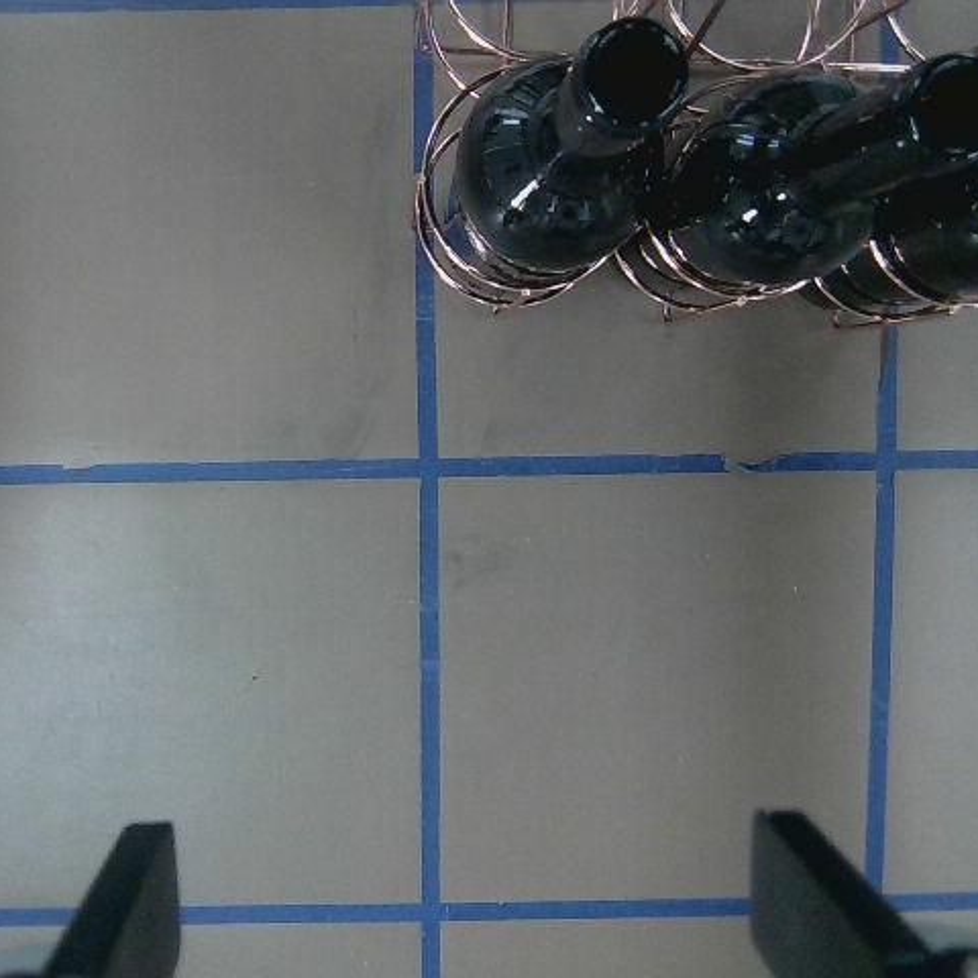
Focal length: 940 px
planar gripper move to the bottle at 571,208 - right by 4.7 centimeters, up by 13.5 centimeters
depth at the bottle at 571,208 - 30.5 centimeters
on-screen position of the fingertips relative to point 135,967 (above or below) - above
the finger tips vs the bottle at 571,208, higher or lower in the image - lower
